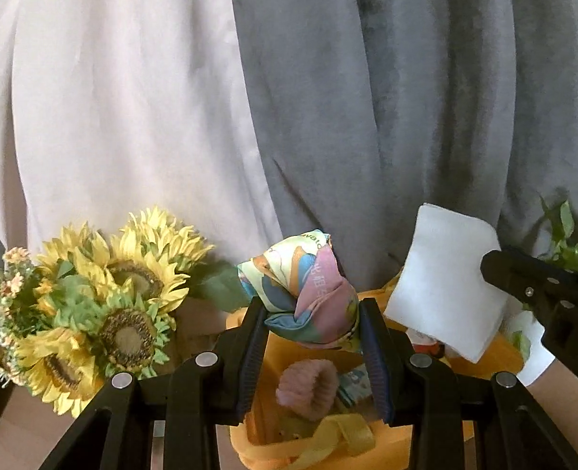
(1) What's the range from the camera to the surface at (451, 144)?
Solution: about 0.335 m
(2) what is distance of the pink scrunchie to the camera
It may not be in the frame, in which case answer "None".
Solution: about 0.307 m
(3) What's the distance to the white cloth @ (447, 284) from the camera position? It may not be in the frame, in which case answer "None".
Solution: about 0.161 m
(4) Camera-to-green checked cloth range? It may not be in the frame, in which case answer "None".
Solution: None
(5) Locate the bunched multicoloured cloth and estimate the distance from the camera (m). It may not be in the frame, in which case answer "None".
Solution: (305, 293), 0.112 m
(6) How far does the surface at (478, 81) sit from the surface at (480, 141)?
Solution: about 0.074 m
